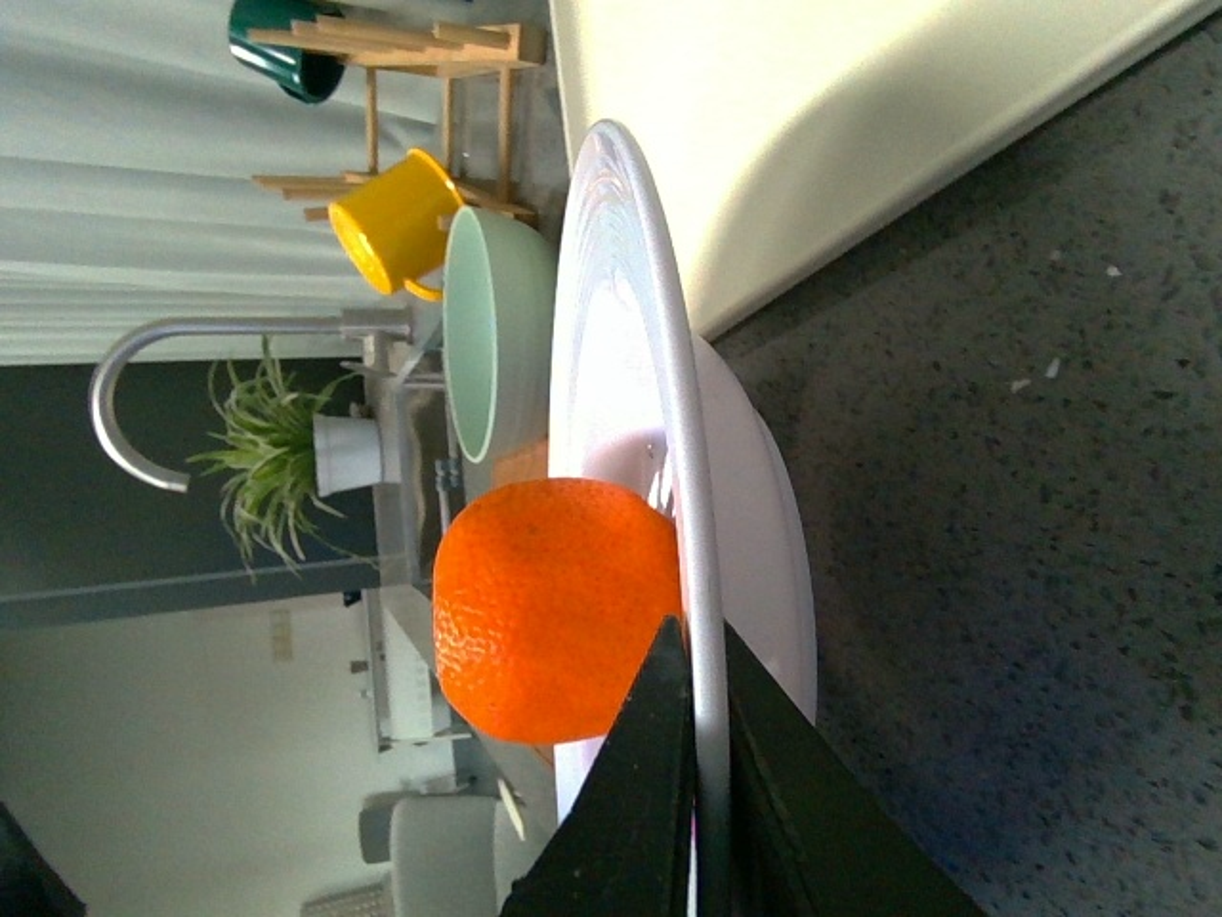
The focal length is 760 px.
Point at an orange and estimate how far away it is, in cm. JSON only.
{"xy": [558, 568], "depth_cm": 16.1}
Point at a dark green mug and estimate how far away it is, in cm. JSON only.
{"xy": [308, 75], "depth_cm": 60.9}
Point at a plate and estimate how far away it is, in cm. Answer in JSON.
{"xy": [690, 434], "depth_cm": 8.5}
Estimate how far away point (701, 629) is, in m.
0.08
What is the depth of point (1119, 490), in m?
0.14
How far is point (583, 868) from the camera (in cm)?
6.2
